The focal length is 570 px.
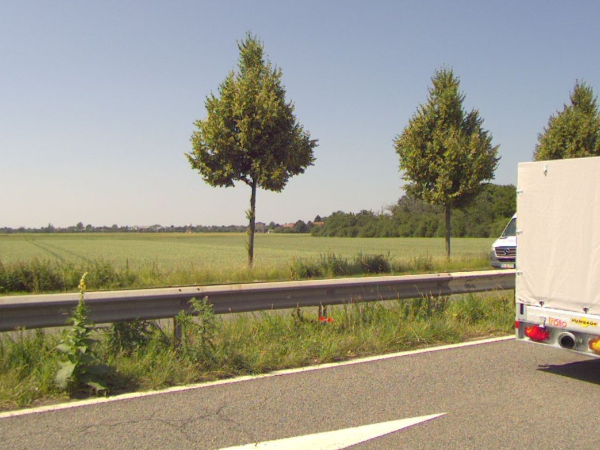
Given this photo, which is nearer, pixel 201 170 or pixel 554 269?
pixel 554 269

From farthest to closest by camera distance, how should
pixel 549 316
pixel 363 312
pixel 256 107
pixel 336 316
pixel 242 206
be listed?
pixel 242 206 > pixel 256 107 > pixel 336 316 > pixel 363 312 > pixel 549 316

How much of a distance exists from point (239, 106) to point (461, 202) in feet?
48.1

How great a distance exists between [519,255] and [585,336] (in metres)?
0.93

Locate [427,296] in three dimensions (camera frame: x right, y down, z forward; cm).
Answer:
(175, 95, 806)

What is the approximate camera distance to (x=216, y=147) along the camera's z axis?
894 inches

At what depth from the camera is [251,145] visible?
22650 millimetres

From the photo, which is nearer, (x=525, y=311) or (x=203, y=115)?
(x=525, y=311)

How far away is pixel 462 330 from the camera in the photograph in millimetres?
7742

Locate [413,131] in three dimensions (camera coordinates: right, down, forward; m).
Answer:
(5.94, -4.77, 30.70)

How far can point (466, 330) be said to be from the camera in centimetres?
775

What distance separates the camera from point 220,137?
72.0ft

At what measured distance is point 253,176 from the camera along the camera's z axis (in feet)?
79.0

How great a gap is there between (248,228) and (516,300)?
18.4 m

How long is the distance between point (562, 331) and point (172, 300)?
3895mm

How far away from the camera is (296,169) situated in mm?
24825

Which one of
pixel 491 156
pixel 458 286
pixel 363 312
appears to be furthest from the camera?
pixel 491 156

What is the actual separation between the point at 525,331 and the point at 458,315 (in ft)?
5.98

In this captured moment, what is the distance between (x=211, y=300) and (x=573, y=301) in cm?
361

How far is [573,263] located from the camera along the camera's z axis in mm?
5580

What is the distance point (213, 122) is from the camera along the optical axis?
21.9 meters

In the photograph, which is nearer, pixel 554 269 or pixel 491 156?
pixel 554 269

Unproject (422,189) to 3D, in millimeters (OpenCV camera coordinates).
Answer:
(6082, -1709, 29063)
